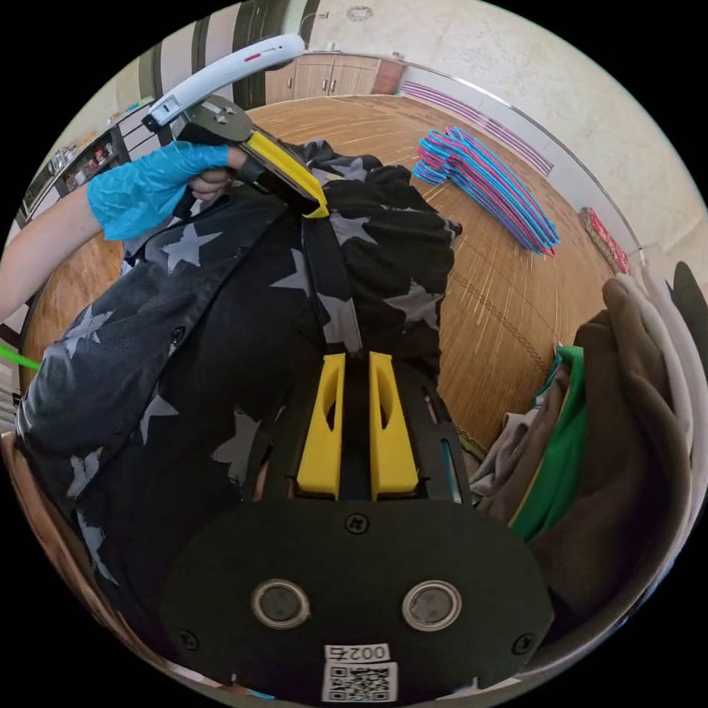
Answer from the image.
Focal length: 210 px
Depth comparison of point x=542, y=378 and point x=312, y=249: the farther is point x=542, y=378.
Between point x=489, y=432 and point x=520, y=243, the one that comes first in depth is point x=489, y=432.
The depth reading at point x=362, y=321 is 205 mm.
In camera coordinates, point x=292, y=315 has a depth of 202 mm.
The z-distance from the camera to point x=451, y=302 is 262 mm.
